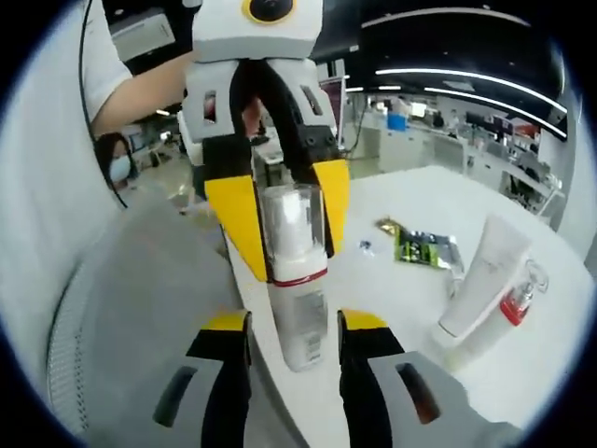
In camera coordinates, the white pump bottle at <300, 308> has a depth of 0.092 m.
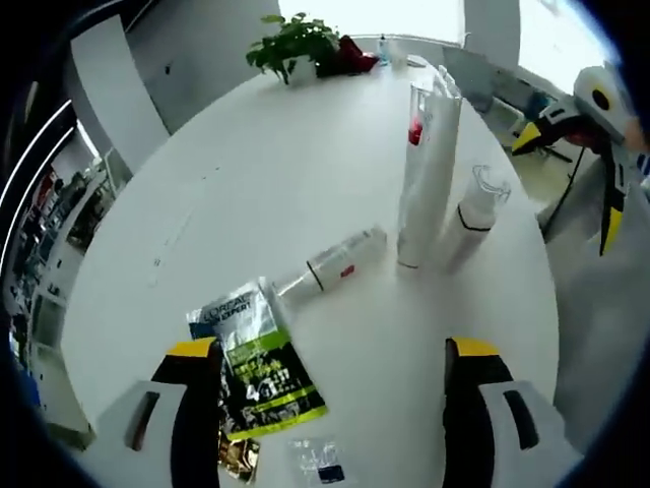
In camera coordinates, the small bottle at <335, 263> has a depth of 0.203 m.
